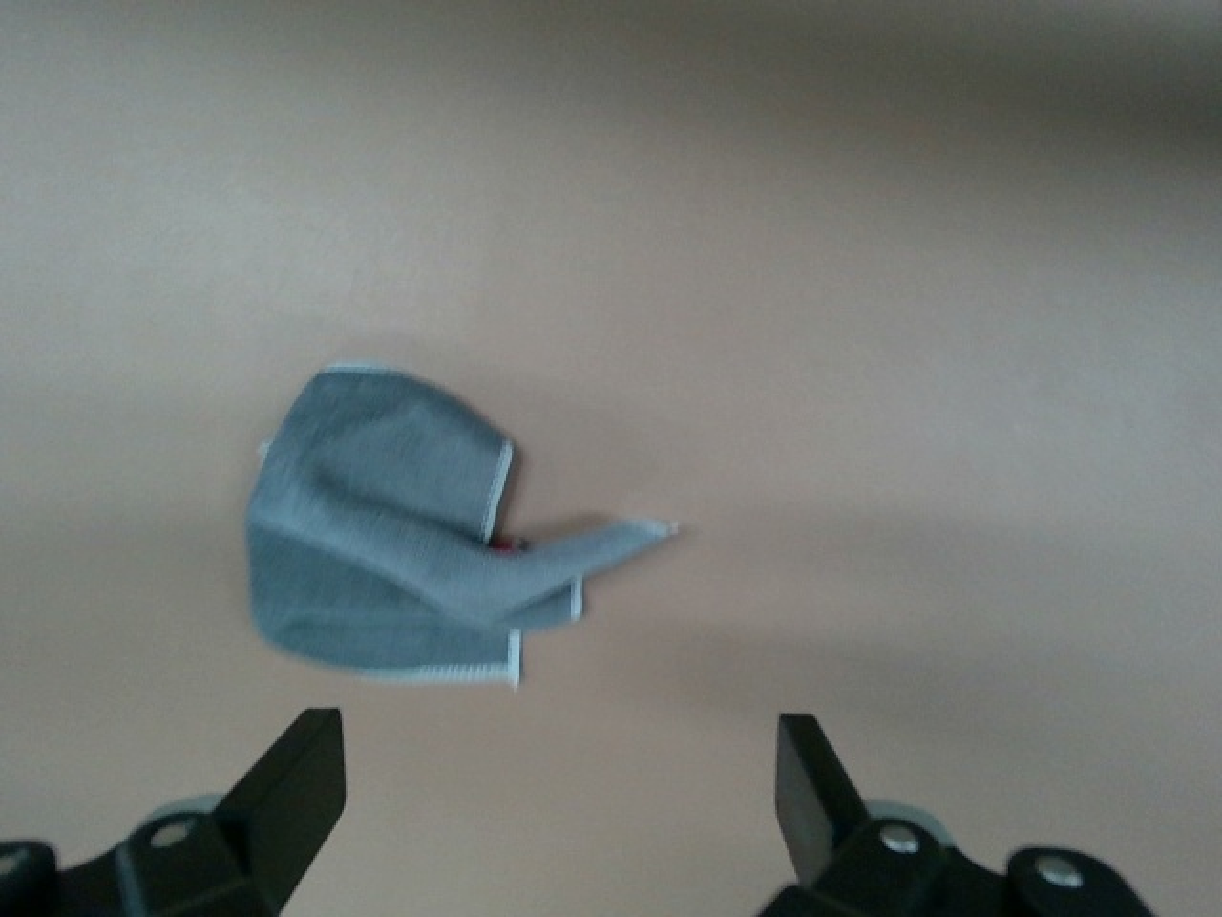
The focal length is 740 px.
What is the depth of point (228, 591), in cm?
40.4
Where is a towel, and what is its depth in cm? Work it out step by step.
Position in the image: (394, 554)
Endpoints: (260, 460), (547, 628)
Size in pixels = √((547 − 260)² + (628 − 460)²) = 333 px
Real size ≈ 16.9 cm
Depth = focal length × real size / size in pixels = 740 × 16.9 / 333 = 37.6 cm
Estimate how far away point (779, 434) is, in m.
0.392
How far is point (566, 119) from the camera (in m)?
0.373
